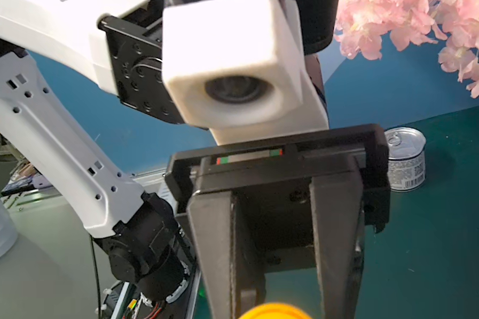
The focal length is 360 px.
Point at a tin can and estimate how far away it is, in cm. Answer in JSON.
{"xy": [405, 139], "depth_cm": 57.3}
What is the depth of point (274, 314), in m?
0.103
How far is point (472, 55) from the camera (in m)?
0.363
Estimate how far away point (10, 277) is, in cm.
65.4
